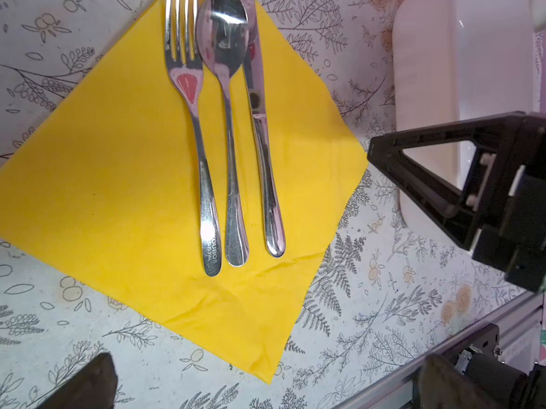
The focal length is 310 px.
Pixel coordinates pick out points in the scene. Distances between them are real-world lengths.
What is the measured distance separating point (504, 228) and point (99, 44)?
0.704 feet

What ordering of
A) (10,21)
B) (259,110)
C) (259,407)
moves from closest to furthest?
(10,21), (259,110), (259,407)

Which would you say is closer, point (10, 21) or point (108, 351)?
point (10, 21)

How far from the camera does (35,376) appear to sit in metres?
0.163

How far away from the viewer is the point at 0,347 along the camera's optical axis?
15.3 centimetres

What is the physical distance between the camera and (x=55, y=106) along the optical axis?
155mm

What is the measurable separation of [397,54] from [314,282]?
0.684ft

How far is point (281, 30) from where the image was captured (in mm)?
225

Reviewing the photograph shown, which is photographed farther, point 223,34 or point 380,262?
point 380,262

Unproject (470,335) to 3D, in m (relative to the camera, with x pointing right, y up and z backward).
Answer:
(0.266, -0.165, -0.429)

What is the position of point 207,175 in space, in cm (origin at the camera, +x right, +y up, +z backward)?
(-4.2, 1.7, -19.5)

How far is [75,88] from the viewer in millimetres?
158

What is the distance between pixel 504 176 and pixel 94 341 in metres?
0.225

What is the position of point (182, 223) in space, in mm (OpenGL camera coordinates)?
(-57, -11, -195)

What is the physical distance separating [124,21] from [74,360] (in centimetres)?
17.7

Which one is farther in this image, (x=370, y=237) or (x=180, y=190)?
(x=370, y=237)

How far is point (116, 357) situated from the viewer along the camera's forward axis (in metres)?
0.184

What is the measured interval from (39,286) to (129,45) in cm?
12.8

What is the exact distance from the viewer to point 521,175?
13.1cm

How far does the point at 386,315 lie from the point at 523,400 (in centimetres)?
17.2

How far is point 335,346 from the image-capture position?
0.947ft

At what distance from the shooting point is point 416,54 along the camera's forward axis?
0.265 m

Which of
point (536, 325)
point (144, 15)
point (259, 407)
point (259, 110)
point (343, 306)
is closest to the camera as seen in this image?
point (144, 15)
